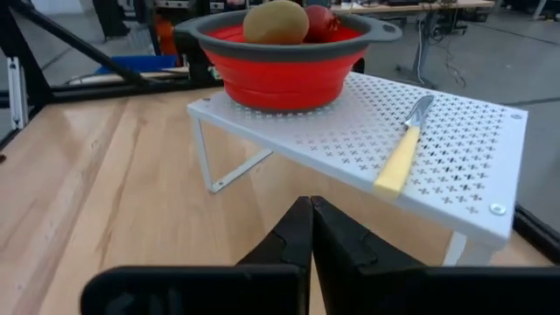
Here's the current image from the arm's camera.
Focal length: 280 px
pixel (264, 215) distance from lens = 0.375 m.
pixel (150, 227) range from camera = 0.359 m.
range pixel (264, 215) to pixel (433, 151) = 0.217 m.
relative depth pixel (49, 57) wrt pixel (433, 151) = 3.200 m.
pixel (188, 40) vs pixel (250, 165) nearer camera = Pixel (250, 165).
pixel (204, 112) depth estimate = 0.318 m.
